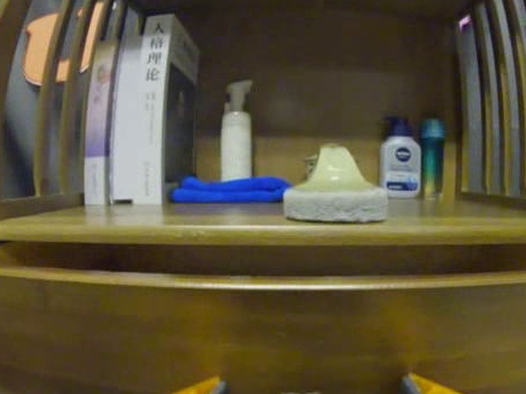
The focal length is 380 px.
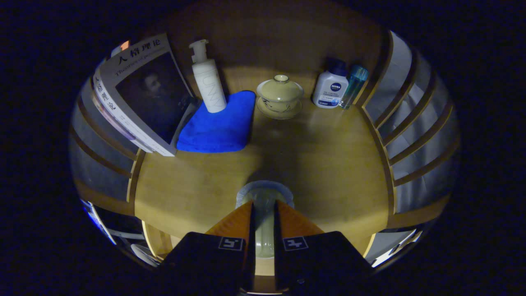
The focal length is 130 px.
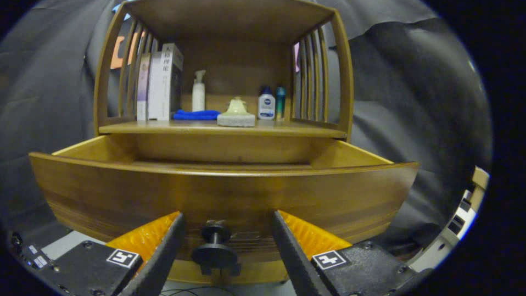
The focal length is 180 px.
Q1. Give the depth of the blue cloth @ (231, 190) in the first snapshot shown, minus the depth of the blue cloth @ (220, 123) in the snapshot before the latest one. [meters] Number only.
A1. 0.222

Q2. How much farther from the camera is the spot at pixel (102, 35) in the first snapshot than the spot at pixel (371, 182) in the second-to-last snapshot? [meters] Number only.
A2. 0.269

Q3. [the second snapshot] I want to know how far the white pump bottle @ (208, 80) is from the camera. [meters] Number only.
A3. 0.189

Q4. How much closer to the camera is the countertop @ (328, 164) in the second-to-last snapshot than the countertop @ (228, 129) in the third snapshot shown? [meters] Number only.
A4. 0.120

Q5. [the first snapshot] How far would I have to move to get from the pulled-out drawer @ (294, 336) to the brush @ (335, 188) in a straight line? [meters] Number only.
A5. 0.144

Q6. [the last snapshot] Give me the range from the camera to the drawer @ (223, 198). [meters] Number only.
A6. 0.136

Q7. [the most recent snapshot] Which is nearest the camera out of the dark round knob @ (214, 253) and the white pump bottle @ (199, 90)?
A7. dark round knob

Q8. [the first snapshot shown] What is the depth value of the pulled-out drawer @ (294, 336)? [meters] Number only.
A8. 0.132

